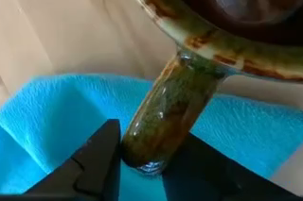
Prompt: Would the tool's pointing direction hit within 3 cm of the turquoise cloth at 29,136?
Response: No.

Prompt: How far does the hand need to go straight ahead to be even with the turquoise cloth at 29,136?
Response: Along the gripper's pointing direction, the turquoise cloth at 29,136 lies ahead of the fingertips by 6.1 cm.

